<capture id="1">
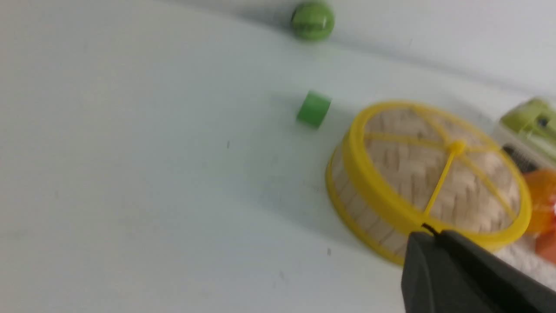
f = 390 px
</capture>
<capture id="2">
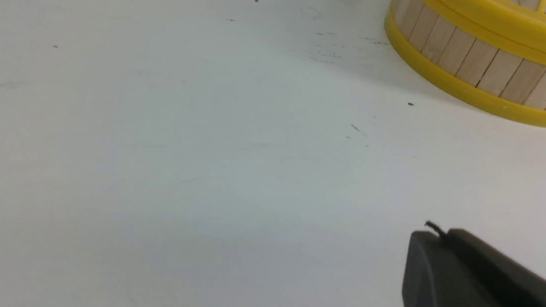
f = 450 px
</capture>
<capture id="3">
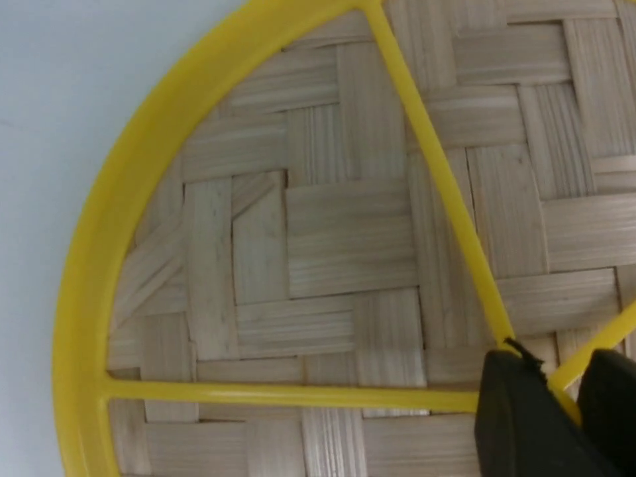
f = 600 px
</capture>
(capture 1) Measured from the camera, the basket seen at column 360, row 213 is 0.414 m away.
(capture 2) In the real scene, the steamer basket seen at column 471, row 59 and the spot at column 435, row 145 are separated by 0.082 m, point to point.
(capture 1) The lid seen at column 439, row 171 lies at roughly 0.406 m from the camera.
